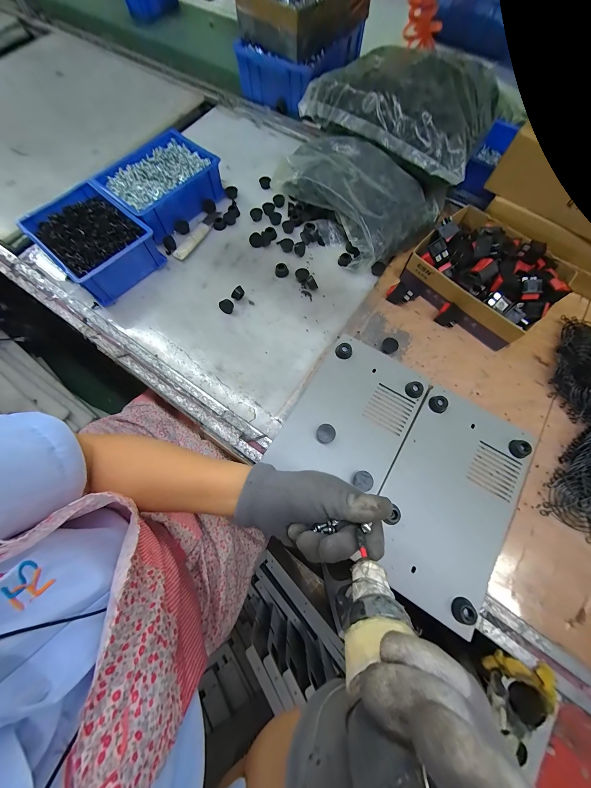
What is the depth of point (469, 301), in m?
0.385
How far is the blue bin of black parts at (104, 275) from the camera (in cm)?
46.9
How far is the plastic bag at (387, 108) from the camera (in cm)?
45.4
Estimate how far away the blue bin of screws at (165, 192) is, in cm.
51.8
